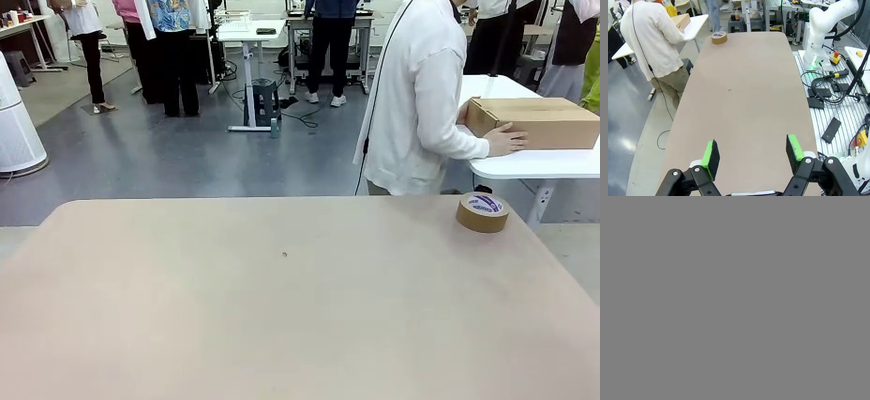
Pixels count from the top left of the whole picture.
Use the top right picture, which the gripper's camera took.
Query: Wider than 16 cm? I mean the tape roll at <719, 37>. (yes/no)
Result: no
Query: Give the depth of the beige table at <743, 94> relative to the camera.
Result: 679 mm
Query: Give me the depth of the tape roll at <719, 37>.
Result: 948 mm
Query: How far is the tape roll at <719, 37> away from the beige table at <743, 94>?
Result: 503 mm
